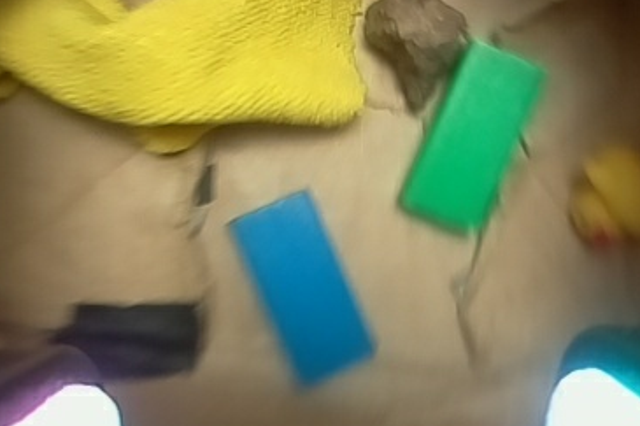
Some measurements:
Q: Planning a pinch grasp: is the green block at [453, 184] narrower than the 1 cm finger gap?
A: no
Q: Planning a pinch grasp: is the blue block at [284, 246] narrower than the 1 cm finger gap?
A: no
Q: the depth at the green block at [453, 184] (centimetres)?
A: around 19.5 cm
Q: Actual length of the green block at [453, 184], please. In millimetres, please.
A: around 61 mm
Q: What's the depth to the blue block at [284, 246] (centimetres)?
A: around 19.3 cm
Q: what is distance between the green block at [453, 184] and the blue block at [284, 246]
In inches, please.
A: around 2.4 in
